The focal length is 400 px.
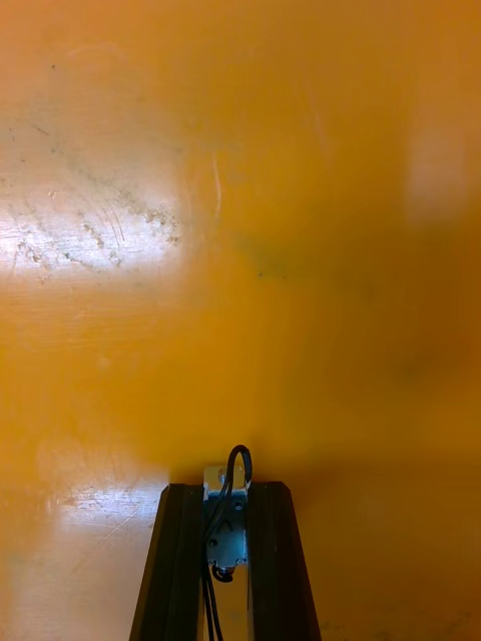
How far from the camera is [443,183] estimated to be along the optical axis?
86mm

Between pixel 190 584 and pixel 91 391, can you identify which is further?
pixel 91 391

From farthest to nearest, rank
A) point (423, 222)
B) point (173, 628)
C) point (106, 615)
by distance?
point (106, 615) > point (423, 222) > point (173, 628)

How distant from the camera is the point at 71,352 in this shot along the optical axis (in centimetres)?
9.6

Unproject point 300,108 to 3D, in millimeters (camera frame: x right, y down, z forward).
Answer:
(15, -43, 84)

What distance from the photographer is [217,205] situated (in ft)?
0.288

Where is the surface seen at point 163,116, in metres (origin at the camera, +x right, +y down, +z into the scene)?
(-0.014, -0.042, 0.085)

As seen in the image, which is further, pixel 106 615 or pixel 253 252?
pixel 106 615

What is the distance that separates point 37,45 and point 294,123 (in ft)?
0.187

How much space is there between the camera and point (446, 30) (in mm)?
80

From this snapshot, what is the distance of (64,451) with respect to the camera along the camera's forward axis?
10.1 centimetres

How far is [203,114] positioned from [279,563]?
0.093 m

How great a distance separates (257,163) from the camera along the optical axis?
8.6cm

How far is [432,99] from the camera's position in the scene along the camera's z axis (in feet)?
0.271

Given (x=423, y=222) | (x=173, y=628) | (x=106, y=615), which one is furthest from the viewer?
(x=106, y=615)

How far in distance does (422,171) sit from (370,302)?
0.031 meters

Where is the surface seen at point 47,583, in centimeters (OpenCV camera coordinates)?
(-5.2, 7.7, 11.0)

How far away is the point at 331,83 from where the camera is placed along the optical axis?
0.082m

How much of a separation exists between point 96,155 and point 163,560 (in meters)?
0.086

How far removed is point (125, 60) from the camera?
8.3cm

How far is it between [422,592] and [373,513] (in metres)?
0.029

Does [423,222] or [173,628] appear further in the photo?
[423,222]

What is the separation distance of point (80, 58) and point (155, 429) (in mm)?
86
